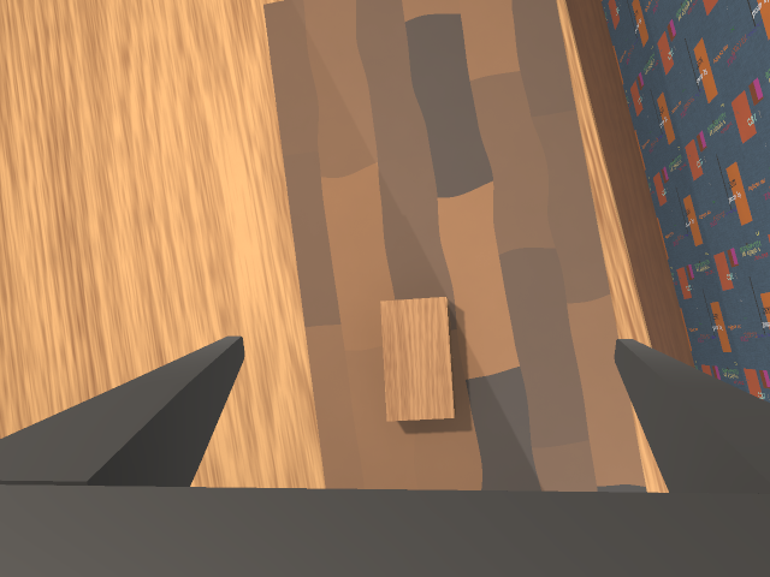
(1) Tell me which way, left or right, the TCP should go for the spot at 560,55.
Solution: Right
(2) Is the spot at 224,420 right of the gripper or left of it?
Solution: Left
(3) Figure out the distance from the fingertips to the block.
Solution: Around 11.7 in
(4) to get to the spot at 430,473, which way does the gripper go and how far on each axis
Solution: 0.1 in right, 9.4 in down and 9.9 in forward
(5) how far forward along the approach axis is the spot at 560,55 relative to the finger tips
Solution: Around 15.7 in
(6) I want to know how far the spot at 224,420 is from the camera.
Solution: Around 19.8 in
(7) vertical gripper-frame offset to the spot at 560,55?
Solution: 2.7 in up
